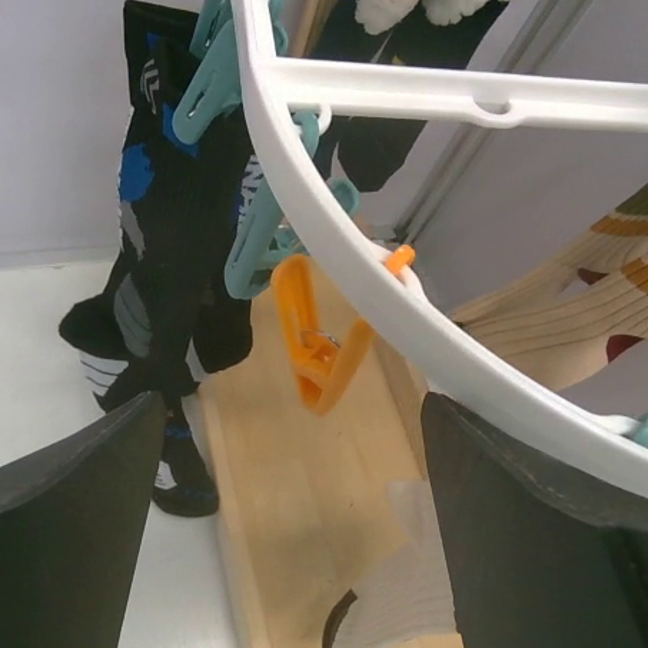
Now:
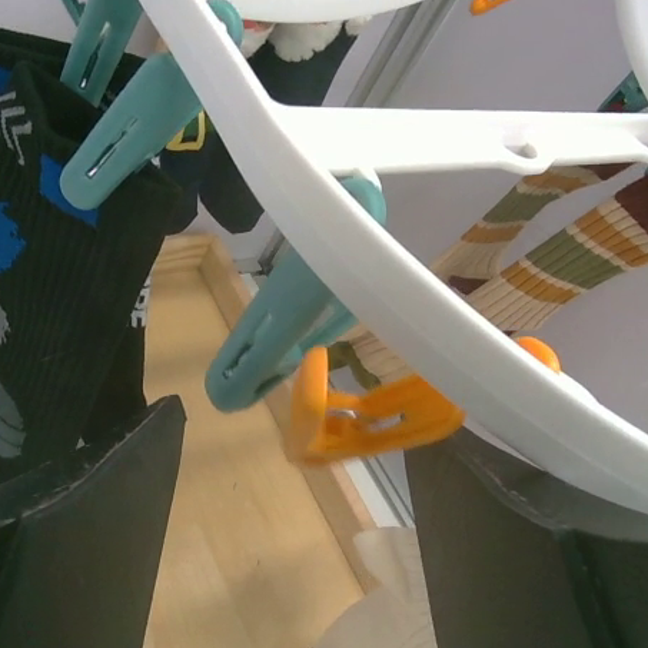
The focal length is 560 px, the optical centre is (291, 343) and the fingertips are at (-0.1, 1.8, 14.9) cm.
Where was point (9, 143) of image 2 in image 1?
[147, 98]
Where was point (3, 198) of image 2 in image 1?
[142, 140]
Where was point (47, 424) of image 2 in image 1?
[167, 325]
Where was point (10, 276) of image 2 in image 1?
[145, 203]
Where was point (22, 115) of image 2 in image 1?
[155, 75]
